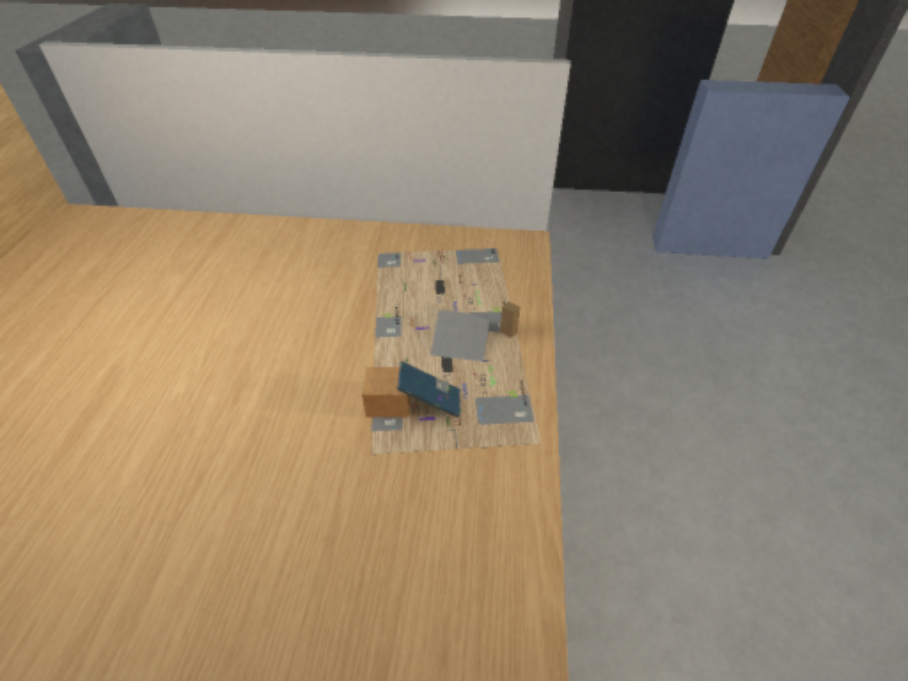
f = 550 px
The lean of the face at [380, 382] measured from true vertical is 90 deg.
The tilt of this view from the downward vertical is 45 deg.
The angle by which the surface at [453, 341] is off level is 21 deg.
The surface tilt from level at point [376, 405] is 90 deg.
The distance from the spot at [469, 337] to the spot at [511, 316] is 77 mm.
